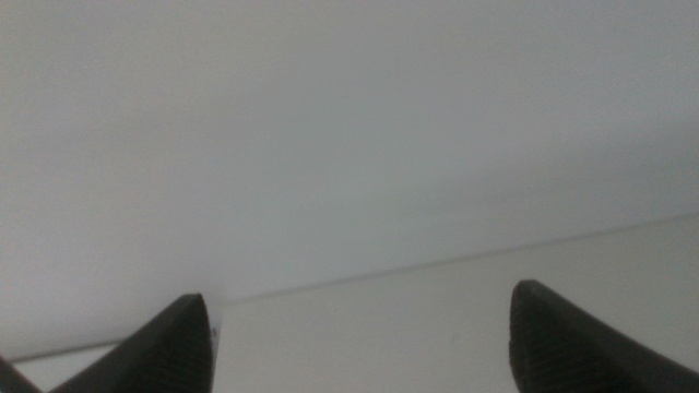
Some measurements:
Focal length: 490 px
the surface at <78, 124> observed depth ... 52 cm
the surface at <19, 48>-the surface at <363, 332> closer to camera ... The surface at <19, 48>
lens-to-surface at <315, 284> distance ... 68 cm
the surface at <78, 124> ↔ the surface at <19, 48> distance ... 9 cm
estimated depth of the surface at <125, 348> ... 9 cm
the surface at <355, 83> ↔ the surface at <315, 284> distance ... 29 cm
